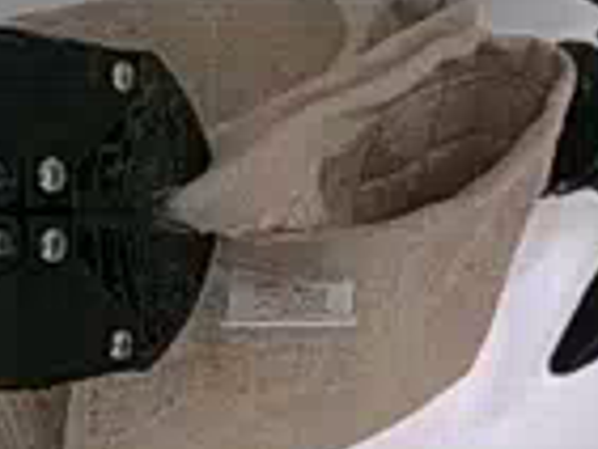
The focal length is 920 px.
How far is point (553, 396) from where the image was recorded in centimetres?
51.5

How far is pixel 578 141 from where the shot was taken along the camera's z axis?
36.1cm

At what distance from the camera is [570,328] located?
0.45m

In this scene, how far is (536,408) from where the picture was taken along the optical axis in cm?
50.9
